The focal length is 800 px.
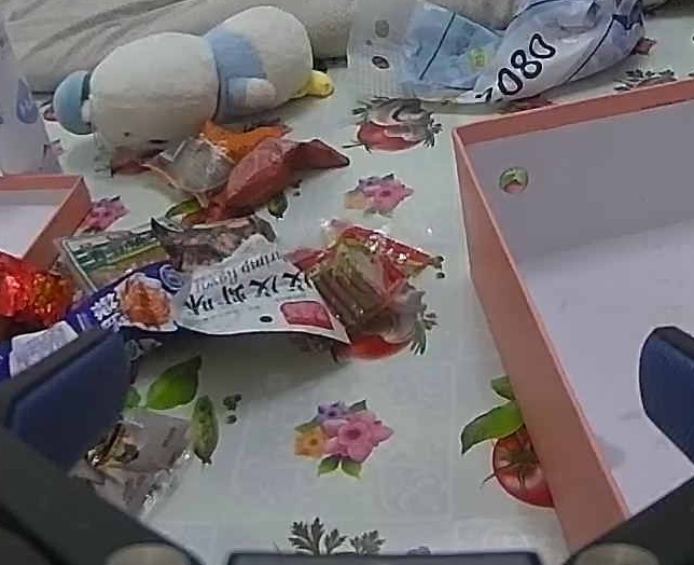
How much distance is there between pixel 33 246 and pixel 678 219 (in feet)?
1.682

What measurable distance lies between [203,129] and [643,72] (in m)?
0.437

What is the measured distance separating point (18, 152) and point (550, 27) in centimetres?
52.3

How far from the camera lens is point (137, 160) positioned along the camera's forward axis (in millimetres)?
778

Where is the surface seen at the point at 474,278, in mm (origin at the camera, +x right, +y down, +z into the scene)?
(86, -2, 540)

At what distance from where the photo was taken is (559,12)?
2.317ft

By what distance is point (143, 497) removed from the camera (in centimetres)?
44.8

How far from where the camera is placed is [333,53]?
2.726 ft

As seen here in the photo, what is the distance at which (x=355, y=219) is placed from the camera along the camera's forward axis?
0.639 metres

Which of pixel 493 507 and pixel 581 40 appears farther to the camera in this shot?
pixel 581 40

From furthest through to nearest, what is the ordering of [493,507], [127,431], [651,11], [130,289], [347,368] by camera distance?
1. [651,11]
2. [130,289]
3. [347,368]
4. [127,431]
5. [493,507]

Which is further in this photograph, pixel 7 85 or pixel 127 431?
pixel 7 85

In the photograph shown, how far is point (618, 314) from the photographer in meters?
0.506

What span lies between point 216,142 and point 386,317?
0.850ft

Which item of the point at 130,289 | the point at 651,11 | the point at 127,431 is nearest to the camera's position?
the point at 127,431

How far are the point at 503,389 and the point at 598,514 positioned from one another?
0.609 feet

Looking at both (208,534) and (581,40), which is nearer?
(208,534)

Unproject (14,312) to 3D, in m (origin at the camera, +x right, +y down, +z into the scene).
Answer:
(-0.253, 0.029, 0.575)

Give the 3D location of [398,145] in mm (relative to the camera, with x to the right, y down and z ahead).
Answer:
(46, -124, 712)

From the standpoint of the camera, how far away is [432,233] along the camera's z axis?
610mm

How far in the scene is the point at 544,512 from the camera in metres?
0.403

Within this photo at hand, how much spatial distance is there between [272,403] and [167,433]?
70 millimetres

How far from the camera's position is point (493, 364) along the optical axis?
1.630 ft
